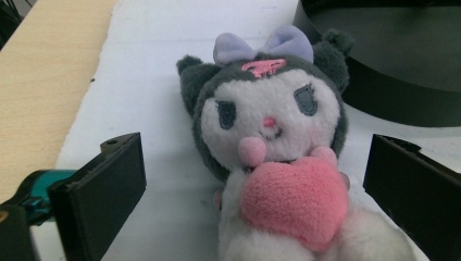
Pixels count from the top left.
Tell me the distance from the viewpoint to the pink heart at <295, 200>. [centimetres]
5.9 cm.
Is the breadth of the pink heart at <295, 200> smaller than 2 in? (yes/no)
yes
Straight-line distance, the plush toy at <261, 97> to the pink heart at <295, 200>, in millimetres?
Best guess: 37 mm.
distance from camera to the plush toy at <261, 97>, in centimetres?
The camera is 8.1 cm from the plush toy at <261, 97>.
